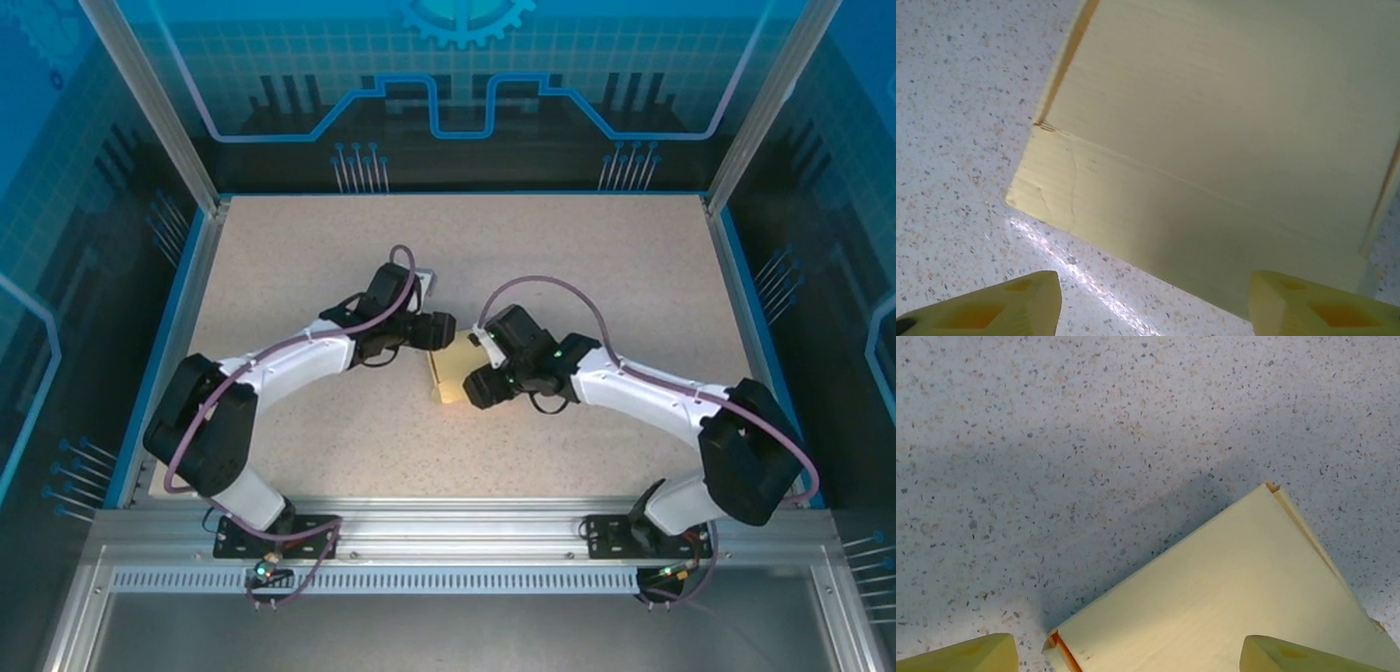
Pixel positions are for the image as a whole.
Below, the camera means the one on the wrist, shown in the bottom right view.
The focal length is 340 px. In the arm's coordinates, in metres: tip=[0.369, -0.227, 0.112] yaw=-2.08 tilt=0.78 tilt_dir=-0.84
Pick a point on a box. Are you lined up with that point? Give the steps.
Box: pixel (1219, 632)
Going straight down, the gripper lands at: (1089, 638)
Error right in the picture ≈ 0.063 m
Error up in the picture ≈ 0.002 m
Picture right, in the arm's axes = (cos(yaw), sin(yaw)) = (cos(-2.08), sin(-2.08)) = (-0.487, -0.873)
Picture up, in the arm's axes = (-sin(yaw), cos(yaw)) = (0.873, -0.487)
Move = error right · picture right + error up · picture up = 0.063 · (-0.487, -0.873) + 0.002 · (0.873, -0.487) = (-0.029, -0.056) m
Goal = tip + move = (0.369, -0.227) + (-0.029, -0.056) = (0.340, -0.283) m
Length of the move = √((-0.029)² + (-0.056)²) = 0.063 m
Lined up (within 0.02 m)? 0.063 ≥ 0.02, so no
